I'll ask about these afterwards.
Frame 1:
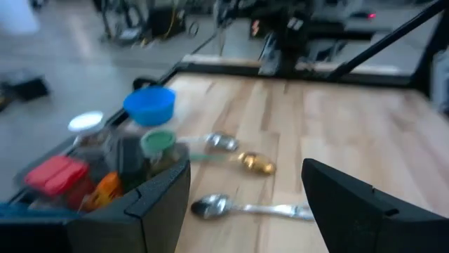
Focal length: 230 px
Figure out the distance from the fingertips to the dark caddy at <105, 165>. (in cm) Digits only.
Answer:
31.8
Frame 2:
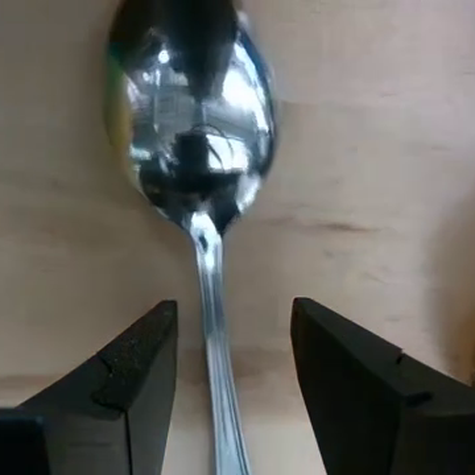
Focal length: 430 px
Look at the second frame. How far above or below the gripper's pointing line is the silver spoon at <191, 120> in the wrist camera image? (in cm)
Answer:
up 4.8
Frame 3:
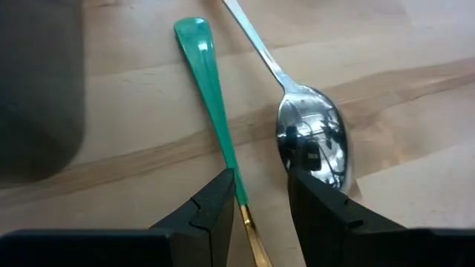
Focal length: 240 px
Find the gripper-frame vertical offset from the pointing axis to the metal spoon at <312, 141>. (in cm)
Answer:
up 1.4
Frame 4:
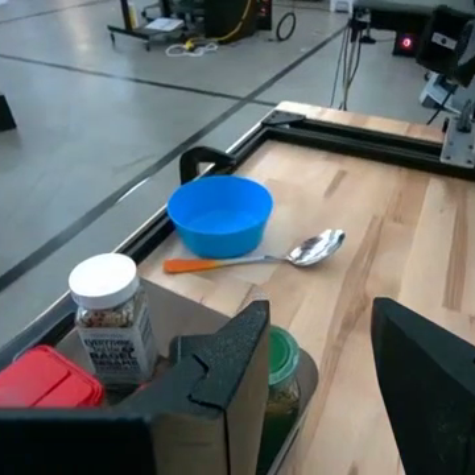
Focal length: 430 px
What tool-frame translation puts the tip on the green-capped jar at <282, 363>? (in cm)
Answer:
left 1.0, down 9.2 and forward 10.7
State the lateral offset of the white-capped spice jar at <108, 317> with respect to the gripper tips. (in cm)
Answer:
left 13.0
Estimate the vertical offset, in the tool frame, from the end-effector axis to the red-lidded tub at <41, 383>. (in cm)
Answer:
down 11.2
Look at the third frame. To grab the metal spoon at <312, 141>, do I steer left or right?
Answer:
right
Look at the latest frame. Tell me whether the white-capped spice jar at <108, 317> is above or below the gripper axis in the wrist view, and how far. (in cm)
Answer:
down 9.3
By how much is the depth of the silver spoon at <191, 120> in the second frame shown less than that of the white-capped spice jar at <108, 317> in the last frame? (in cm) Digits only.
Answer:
19.8
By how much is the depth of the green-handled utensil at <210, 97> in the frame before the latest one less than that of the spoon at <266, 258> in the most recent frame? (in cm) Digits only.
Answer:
35.8
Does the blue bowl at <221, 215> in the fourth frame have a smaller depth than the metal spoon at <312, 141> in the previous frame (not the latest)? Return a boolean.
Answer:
false
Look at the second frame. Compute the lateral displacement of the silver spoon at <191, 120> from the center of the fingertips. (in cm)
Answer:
left 1.1
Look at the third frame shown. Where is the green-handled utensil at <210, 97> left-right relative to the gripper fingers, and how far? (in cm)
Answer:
left 2.5
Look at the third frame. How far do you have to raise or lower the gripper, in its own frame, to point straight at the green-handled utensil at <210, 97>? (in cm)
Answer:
up 3.2
